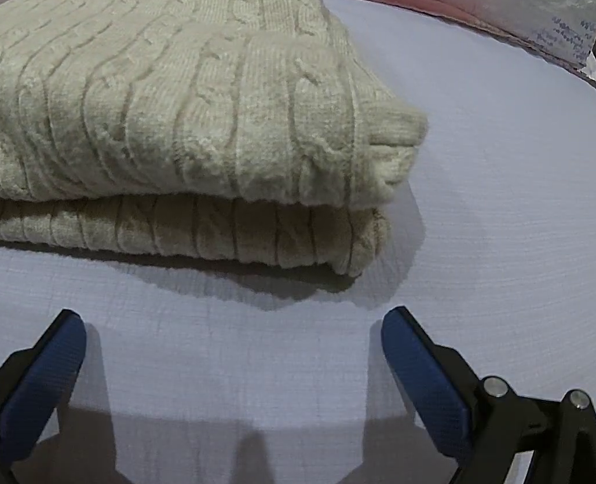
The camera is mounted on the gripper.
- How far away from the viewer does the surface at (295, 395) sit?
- 10.4 centimetres
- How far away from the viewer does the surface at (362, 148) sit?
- 8.5 centimetres
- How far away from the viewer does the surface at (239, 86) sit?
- 8.5 centimetres
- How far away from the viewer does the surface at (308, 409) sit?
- 10.3 centimetres
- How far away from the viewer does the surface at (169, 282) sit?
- 11.7 centimetres
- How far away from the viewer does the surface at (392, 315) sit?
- 11.0 centimetres
